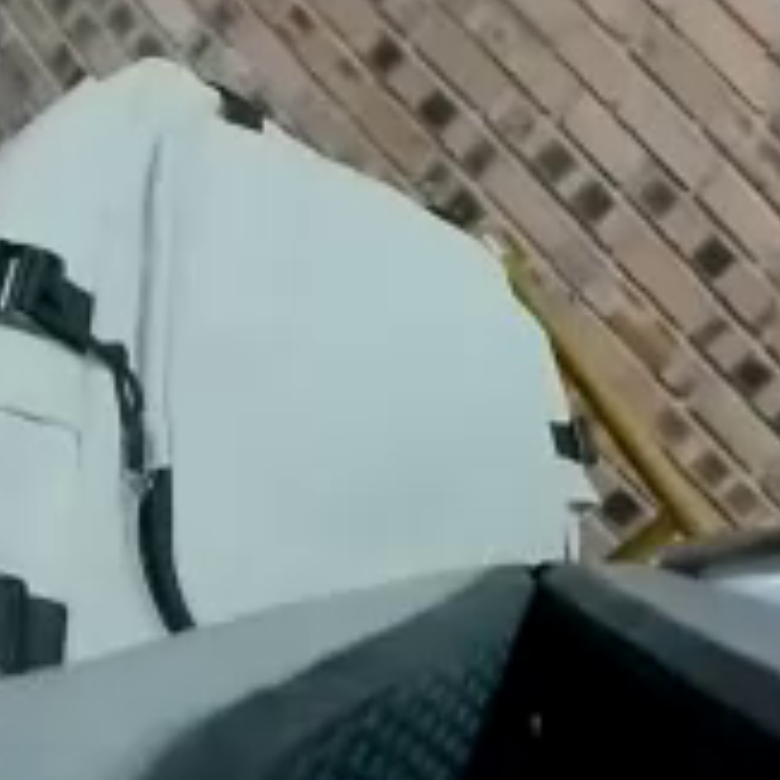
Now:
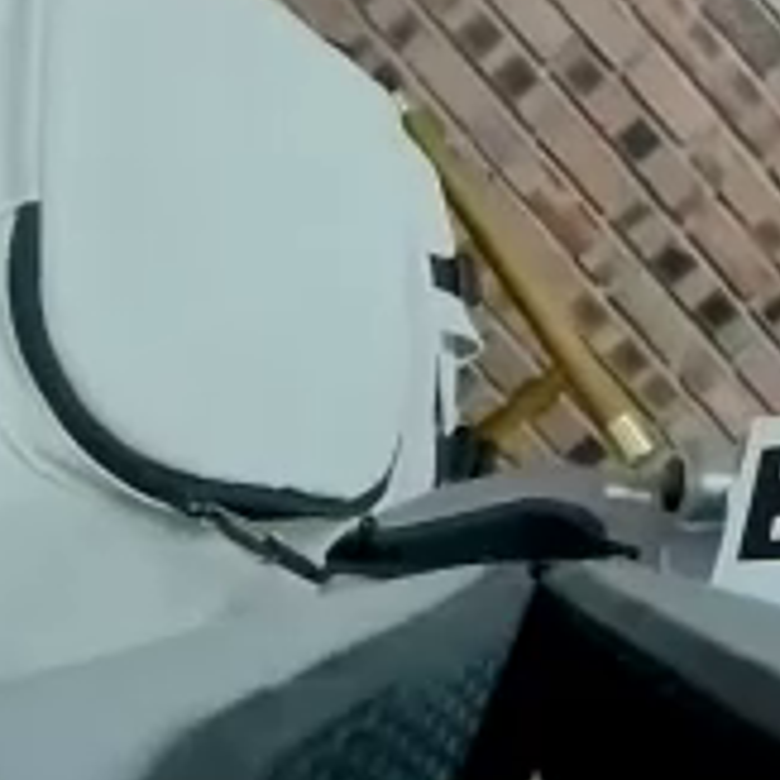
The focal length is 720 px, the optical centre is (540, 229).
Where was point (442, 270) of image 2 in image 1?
[563, 438]
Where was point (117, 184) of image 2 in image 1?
[297, 433]
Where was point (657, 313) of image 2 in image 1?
[738, 424]
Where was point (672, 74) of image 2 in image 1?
[744, 192]
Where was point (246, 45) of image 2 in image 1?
[382, 252]
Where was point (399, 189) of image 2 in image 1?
[522, 366]
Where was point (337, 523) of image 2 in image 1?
hidden
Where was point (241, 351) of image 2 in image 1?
[417, 571]
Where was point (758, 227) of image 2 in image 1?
out of view
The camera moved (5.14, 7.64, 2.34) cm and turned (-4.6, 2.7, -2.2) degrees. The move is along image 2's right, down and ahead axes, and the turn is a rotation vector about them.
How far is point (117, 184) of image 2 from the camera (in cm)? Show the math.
Same point in image 1: (297, 433)
Lens distortion: too large to triangulate
Depth ≈ 26.6 cm
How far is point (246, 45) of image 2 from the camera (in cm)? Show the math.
Same point in image 1: (382, 252)
Lens distortion: too large to triangulate
Depth ≈ 36.5 cm
